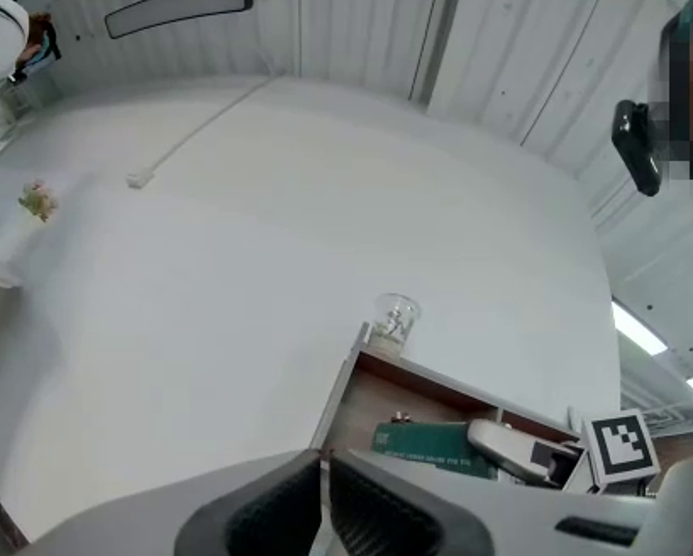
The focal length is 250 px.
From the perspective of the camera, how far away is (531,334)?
2.228 ft

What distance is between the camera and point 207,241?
726mm

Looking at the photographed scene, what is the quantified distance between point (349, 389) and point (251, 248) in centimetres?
48.1

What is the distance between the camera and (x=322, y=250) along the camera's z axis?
0.744 meters

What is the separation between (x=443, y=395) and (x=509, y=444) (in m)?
0.347

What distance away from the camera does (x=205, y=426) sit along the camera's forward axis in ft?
1.479

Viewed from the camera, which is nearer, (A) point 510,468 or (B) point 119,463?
(A) point 510,468

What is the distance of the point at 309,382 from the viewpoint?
0.535m

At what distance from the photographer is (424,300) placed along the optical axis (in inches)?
27.12

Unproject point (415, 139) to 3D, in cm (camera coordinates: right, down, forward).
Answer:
(33.1, -66.3, 118.2)

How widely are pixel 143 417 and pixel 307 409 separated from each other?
0.403 m

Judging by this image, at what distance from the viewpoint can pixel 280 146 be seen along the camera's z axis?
40.55 inches

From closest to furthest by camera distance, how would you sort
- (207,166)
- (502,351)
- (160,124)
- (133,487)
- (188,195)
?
1. (133,487)
2. (502,351)
3. (188,195)
4. (207,166)
5. (160,124)

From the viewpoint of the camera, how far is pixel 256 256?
2.323 feet

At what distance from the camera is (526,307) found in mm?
731

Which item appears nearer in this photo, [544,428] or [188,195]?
[544,428]

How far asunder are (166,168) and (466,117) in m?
1.651

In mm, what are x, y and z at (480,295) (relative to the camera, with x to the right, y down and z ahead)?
(398, 43, 726)

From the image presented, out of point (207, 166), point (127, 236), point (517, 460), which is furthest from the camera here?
point (207, 166)

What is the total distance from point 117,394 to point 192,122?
4.351 ft

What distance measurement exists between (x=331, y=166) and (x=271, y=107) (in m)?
0.650

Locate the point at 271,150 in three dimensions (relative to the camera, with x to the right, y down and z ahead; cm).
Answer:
(-29.6, -53.7, 101.2)
